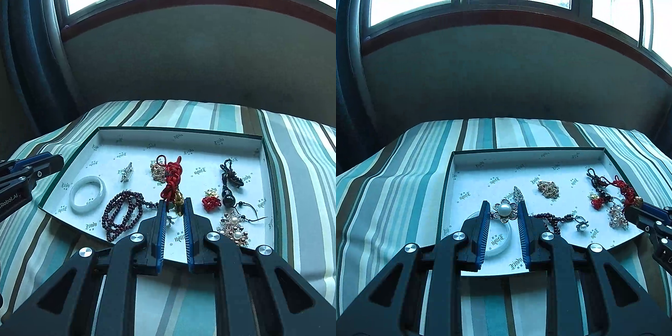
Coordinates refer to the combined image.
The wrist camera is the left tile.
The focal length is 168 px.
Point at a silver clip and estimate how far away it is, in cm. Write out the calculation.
Position in the image: (126, 172)
Edge pixels: (121, 182), (131, 162)
Size in pixels = sqrt((131 - 121)^2 + (182 - 162)^2) = 22 px
True size ≈ 3.7 cm
Depth = focal length * true size / size in pixels = 168 * 3.7 / 22 = 28.3 cm
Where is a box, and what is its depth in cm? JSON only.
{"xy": [69, 168], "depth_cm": 26.6}
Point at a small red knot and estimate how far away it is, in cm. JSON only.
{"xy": [211, 201], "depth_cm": 20.8}
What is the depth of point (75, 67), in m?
0.690
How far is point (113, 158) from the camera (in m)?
0.306
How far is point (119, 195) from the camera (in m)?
0.233
